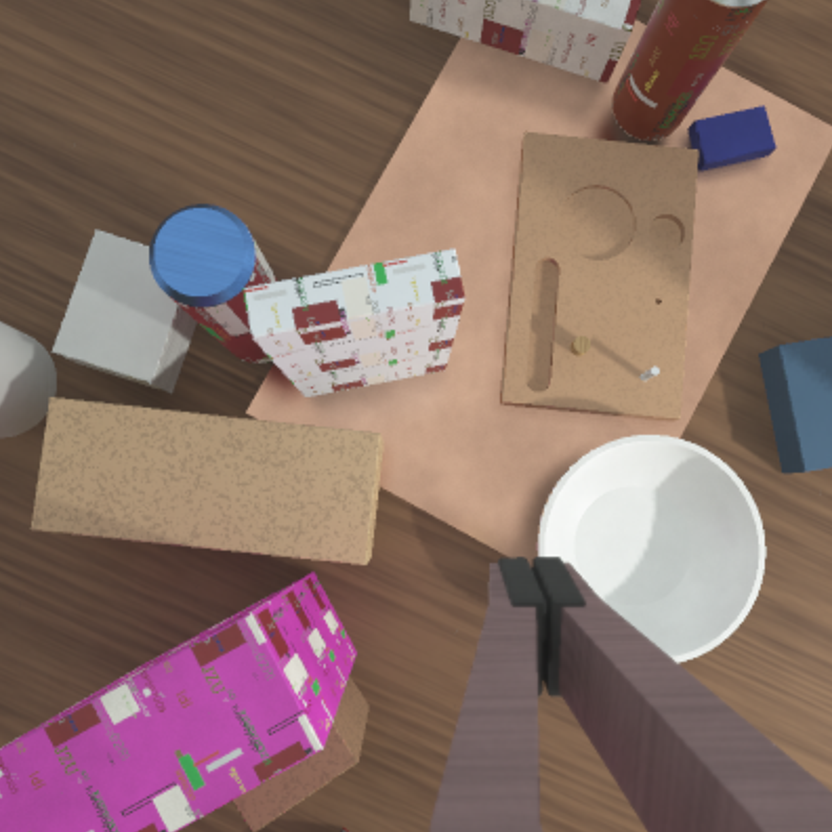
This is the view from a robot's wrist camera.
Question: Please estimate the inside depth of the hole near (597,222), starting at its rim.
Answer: 0.4 centimetres

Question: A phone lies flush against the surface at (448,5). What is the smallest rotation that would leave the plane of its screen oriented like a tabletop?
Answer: 90 deg

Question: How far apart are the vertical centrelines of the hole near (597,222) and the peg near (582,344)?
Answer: 9.0 centimetres

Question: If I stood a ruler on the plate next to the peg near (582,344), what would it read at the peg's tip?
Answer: 1.0 centimetres

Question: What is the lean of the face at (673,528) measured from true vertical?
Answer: 90 deg

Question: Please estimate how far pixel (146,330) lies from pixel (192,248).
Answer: 11.8 centimetres

